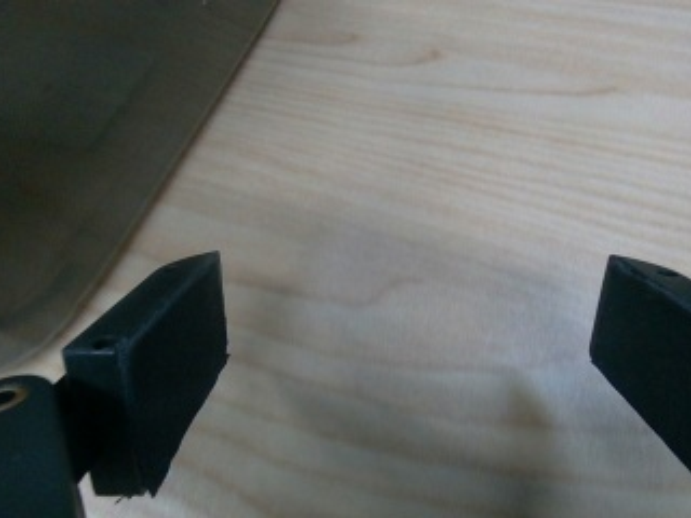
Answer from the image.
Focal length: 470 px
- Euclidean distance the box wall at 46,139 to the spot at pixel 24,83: 1.3 in
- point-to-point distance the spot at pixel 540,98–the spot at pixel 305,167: 3.5 in
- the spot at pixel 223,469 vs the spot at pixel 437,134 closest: The spot at pixel 223,469
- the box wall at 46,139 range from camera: 6.5 in
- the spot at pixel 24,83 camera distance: 7.1 in
